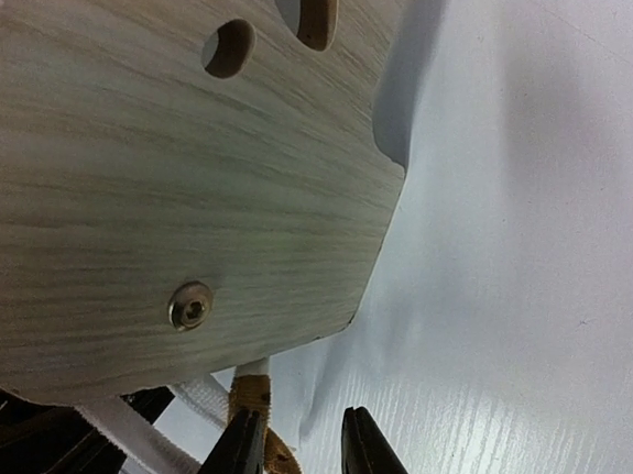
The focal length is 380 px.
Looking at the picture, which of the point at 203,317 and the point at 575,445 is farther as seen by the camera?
the point at 575,445

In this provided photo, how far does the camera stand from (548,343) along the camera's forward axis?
123 millimetres

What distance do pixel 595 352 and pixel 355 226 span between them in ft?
0.347

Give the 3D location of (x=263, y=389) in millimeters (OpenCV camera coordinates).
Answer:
(-16, 48, 111)

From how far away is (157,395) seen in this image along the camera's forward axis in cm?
10.1

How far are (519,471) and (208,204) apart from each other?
15.7cm

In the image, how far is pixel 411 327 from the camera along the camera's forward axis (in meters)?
0.153

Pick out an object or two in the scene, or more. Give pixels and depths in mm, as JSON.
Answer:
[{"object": "board", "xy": [181, 166], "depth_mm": 66}, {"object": "brown-ended strap", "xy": [255, 392], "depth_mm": 109}]

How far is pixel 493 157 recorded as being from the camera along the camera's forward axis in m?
0.137

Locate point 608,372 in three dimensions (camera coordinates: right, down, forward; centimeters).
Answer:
(11.1, 5.2, 10.8)

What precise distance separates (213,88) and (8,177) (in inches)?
1.56

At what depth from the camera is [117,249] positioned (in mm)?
61

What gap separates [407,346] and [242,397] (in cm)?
7.7

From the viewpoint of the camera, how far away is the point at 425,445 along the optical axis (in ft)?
0.475

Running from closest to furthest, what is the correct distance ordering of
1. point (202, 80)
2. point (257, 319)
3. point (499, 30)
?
point (202, 80) → point (257, 319) → point (499, 30)

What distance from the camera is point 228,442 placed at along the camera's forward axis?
7.5 centimetres

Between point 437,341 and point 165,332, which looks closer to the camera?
point 165,332

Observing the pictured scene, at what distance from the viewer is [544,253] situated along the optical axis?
126 mm
